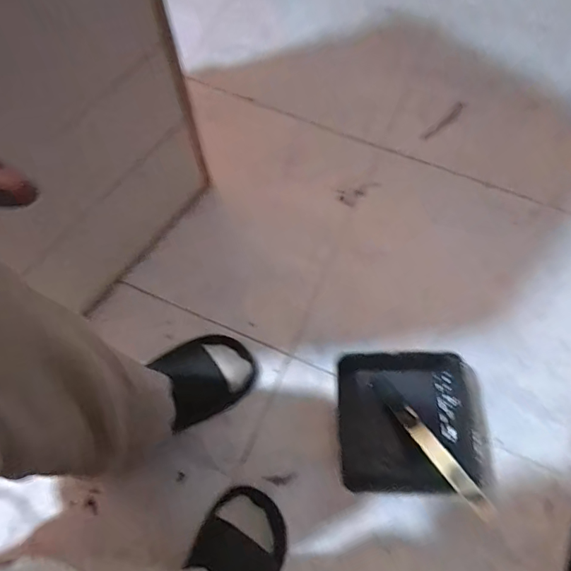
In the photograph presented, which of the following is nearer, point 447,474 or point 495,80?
point 447,474

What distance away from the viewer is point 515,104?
805mm

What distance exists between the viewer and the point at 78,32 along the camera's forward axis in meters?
0.339

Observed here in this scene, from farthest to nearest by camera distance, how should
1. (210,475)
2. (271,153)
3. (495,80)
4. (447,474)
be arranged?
(495,80), (271,153), (210,475), (447,474)

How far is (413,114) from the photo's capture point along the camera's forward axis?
0.786 m

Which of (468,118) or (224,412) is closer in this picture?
(224,412)

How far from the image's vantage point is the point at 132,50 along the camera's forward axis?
42.3 cm

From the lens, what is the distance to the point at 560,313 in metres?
0.658

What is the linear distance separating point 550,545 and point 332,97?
0.710 meters

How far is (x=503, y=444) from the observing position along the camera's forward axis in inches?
23.47

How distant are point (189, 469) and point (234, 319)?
21.2 centimetres

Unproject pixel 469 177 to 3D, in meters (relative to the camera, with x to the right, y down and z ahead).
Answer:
(0.313, -0.183, 0.766)

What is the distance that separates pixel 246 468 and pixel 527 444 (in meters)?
0.373

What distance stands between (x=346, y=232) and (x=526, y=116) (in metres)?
0.408

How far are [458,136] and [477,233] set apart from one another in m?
0.194

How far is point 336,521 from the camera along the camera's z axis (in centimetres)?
56.7

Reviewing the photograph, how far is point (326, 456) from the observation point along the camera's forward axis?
59.3 centimetres

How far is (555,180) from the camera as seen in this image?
2.502 feet

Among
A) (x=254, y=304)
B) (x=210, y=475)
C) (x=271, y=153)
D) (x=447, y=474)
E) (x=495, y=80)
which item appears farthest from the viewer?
(x=495, y=80)

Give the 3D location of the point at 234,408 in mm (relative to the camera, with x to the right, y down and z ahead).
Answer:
(-69, 167, 615)

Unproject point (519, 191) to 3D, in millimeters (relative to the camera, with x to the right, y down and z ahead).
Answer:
(396, -160, 761)

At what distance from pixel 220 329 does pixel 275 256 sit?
5.49 inches

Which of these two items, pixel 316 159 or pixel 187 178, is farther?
pixel 316 159
